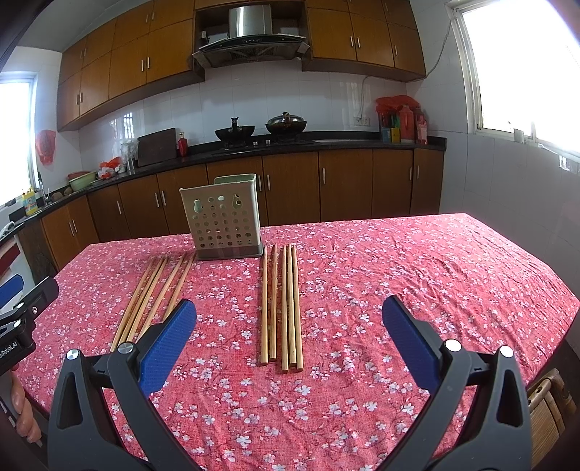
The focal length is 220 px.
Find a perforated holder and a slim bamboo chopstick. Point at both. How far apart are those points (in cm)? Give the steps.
Perforated holder: pixel (222, 210), depth ≈ 37.1 cm
Slim bamboo chopstick: pixel (144, 278), depth ≈ 35.2 cm
Offset across the image ≈ 20.2 cm
Depth offset = 37.1 - 35.2 = 1.9 cm
Straight-line distance = √(offset across the image² + depth offset²) = √(20.2² + 1.9²) = 20.3 cm
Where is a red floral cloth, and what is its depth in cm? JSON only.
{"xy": [236, 414], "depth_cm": 15.2}
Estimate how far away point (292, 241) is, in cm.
47.0
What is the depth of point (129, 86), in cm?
116.1
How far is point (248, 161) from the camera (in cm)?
141.5
